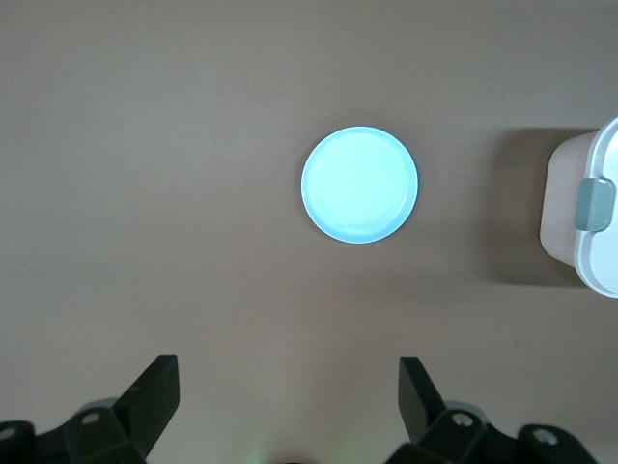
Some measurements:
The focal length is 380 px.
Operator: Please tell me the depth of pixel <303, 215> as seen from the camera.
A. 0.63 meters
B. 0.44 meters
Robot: A
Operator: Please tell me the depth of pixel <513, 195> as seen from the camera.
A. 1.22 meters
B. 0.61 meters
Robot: B
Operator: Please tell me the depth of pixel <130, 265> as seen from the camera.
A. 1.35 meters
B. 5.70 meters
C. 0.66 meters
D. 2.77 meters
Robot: C
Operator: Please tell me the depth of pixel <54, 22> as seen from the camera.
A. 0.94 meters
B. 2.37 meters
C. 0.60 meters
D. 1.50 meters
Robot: C
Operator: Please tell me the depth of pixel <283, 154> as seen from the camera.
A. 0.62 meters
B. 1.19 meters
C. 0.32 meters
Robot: A
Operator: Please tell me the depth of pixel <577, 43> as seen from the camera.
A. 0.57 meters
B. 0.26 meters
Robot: A
